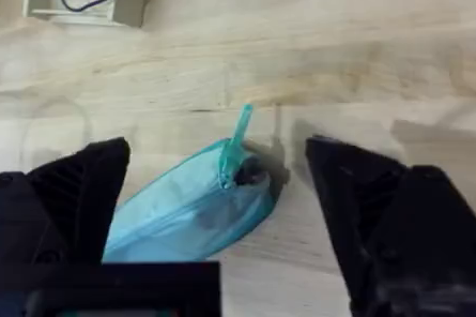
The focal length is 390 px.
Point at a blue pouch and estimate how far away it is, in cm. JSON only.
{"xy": [203, 205], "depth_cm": 28.8}
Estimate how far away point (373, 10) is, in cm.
30.0
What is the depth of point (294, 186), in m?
0.333
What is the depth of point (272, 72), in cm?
34.8
